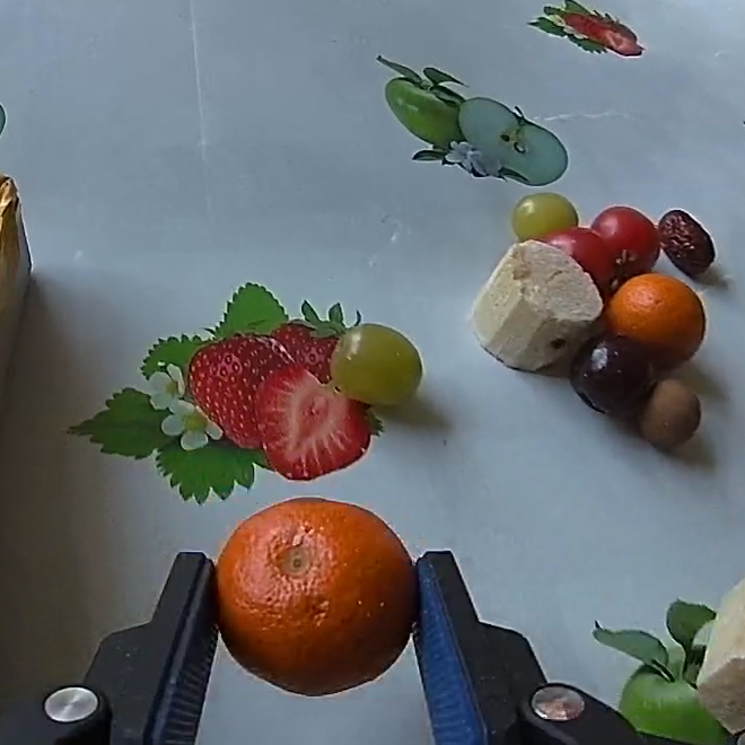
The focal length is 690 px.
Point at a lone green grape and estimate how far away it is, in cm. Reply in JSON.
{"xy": [377, 361], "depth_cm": 19.7}
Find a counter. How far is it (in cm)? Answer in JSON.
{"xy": [234, 125], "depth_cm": 26.2}
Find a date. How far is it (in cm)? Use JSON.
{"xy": [685, 239], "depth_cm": 25.6}
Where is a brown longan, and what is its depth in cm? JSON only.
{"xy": [669, 411], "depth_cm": 19.7}
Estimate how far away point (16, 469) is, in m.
0.18
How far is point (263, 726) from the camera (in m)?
0.15
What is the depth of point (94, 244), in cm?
22.8
